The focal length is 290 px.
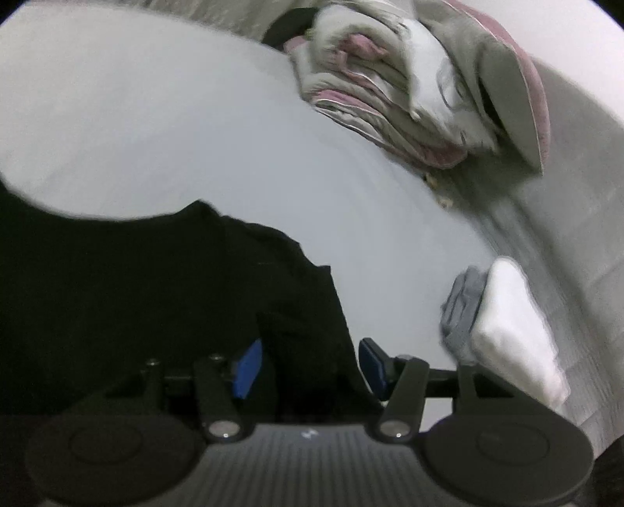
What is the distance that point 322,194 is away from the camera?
33.2 cm

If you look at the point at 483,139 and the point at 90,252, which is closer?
the point at 90,252

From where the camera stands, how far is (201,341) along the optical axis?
0.148 m

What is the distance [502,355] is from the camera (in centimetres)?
25.8

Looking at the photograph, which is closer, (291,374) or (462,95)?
(291,374)

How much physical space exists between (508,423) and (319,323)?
5.36 inches

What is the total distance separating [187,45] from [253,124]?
1.204ft

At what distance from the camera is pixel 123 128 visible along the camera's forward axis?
212mm

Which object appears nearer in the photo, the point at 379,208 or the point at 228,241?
the point at 228,241

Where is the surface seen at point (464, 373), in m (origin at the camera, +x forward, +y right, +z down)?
(0.085, 0.053, 0.033)

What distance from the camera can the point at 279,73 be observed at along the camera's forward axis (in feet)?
2.016

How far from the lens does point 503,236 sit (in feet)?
2.044

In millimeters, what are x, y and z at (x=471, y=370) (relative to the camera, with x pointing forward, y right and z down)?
(86, 56, 32)

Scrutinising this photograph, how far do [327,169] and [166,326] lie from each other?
0.311m

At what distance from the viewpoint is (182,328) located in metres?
0.147

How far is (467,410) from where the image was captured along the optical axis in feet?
0.223

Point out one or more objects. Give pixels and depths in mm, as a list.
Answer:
- grey sheet (195, 117): 286 mm

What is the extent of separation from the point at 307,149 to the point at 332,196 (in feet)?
0.340
